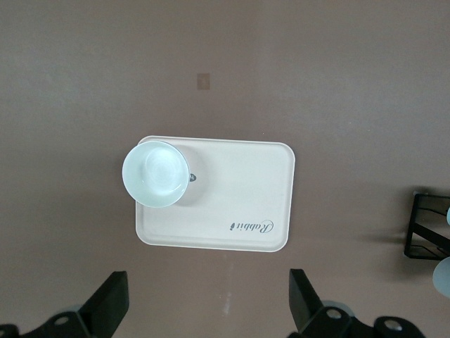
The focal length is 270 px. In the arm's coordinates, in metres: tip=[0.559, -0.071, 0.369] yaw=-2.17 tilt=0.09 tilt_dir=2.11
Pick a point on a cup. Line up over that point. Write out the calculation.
Cup: at (157, 175)
Where the gripper would land: (229, 171)
Error right in the picture ≈ -0.138 m
Error up in the picture ≈ -0.004 m
Picture right, in the arm's axes = (cos(yaw), sin(yaw)) = (cos(-2.17), sin(-2.17)) = (-0.564, -0.826)
Picture up, in the arm's axes = (-sin(yaw), cos(yaw)) = (0.826, -0.564)
Move = error right × picture right + error up × picture up = -0.138 × (-0.564, -0.826) + (-0.004) × (0.826, -0.564) = (0.075, 0.116) m
Goal = tip + move = (0.559, -0.071) + (0.075, 0.116) = (0.634, 0.045) m
Length of the move = √(0.075² + 0.116²) = 0.138 m
Lined up before the move (within 0.02 m)? 0.138 ≥ 0.02, so no
